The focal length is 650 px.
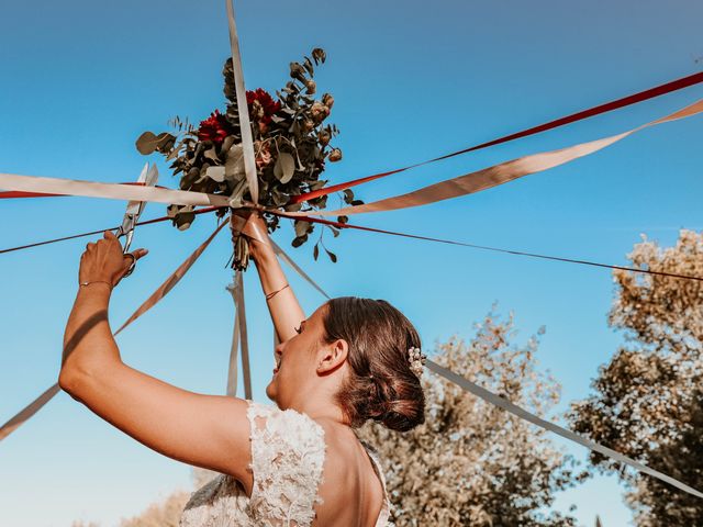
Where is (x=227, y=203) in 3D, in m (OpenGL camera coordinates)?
(-0.52, 0.25, -2.70)

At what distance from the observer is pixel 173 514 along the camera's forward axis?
55.9 feet

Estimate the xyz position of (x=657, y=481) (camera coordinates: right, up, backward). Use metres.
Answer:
(7.32, -5.22, -15.50)

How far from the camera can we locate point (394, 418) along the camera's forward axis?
7.29 feet

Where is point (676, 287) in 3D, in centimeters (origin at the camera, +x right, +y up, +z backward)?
(810, -59, -1616)

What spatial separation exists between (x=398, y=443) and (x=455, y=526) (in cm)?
226

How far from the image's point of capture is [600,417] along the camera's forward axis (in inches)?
651

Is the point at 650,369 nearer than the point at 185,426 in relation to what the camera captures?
No

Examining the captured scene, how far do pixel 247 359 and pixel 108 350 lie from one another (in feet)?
4.61

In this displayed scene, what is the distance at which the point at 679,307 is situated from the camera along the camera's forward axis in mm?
16016

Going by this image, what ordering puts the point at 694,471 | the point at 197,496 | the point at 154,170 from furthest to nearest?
the point at 694,471 → the point at 154,170 → the point at 197,496

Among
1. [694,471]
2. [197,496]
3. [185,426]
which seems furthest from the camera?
[694,471]

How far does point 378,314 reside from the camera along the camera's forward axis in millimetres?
2314

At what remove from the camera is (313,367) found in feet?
7.37

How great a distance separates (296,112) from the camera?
284cm

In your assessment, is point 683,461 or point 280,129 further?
point 683,461

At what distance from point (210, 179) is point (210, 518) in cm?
138

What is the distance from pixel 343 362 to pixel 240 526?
61cm

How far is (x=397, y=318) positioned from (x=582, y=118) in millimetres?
936

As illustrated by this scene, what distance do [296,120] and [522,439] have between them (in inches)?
600

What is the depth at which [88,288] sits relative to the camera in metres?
1.93

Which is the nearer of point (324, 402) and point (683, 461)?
point (324, 402)

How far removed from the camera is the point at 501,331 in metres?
17.8
